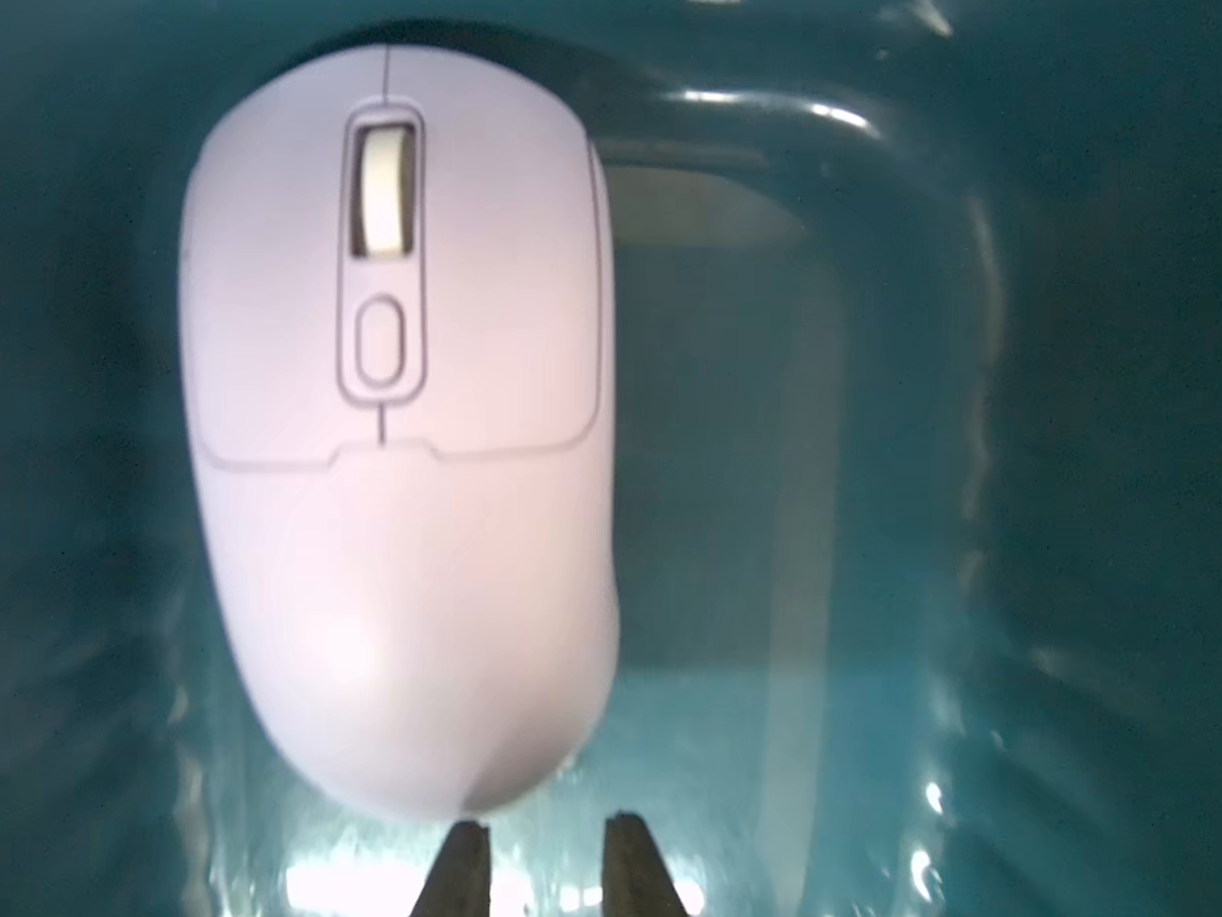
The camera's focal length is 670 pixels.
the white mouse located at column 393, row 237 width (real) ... 5 cm
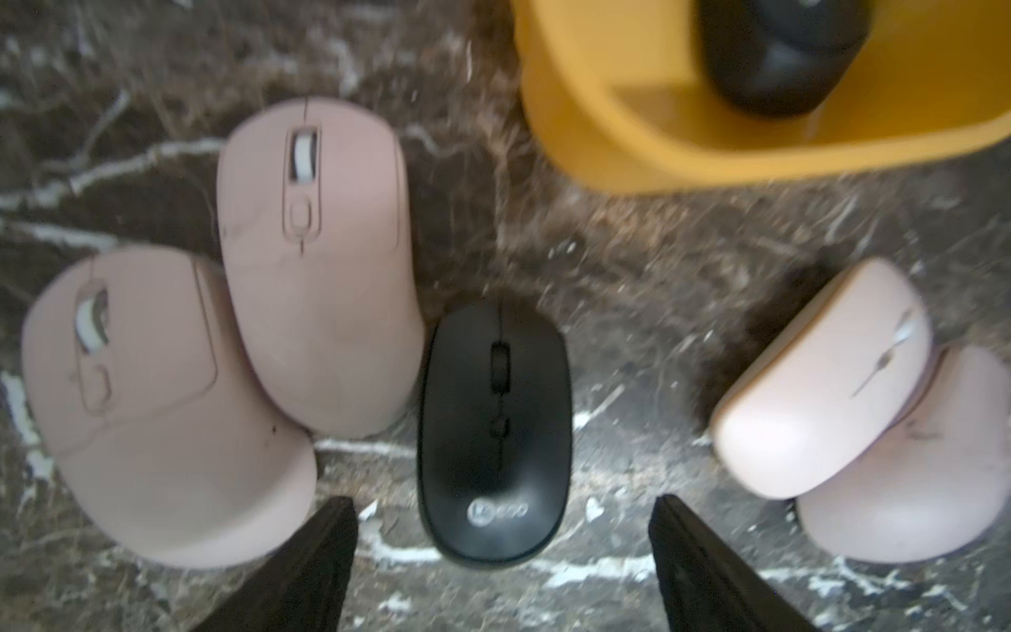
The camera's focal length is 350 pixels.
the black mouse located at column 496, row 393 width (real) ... 5 cm
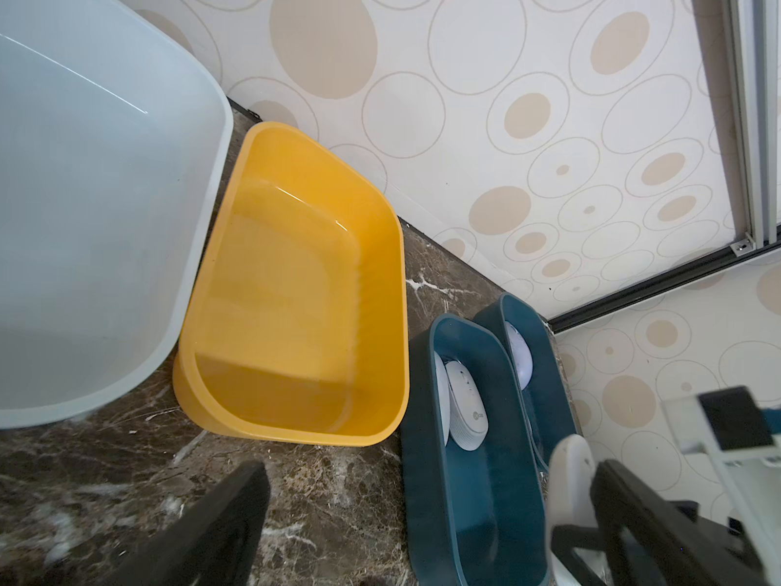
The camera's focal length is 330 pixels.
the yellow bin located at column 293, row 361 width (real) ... 16 cm
